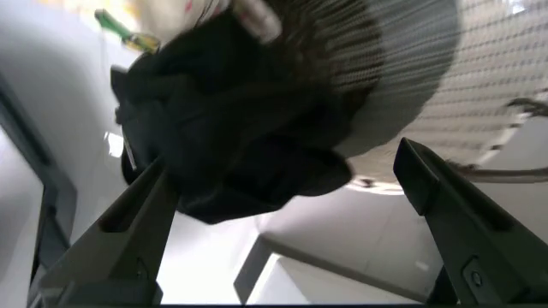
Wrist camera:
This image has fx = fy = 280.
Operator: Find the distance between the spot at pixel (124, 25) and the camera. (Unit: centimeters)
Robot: about 13.3 centimeters
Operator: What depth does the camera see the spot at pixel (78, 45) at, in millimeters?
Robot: about 512 millimeters
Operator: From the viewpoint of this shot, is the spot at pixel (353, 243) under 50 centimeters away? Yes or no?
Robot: no
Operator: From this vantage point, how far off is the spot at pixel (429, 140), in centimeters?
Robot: about 34.3 centimeters
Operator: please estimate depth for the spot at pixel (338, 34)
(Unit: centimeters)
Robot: about 61.5 centimeters
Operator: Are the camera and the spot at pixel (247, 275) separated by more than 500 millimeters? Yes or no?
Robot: yes
